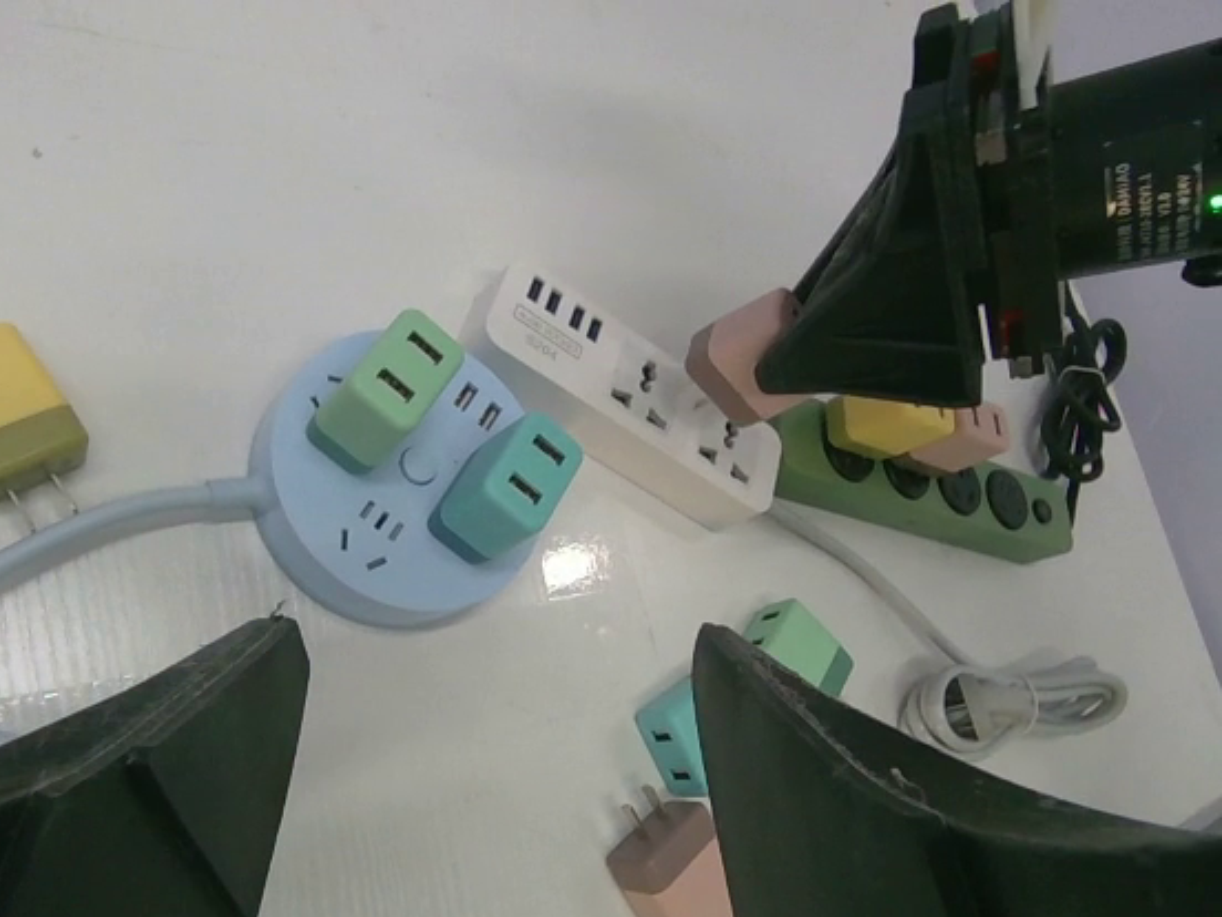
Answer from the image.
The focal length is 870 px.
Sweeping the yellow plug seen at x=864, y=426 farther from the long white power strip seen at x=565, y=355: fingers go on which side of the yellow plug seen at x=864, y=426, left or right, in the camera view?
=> left
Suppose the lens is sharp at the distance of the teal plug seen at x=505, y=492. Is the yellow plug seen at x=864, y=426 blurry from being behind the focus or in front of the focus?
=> behind the focus
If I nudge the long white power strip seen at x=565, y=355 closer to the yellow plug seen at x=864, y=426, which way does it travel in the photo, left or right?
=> right
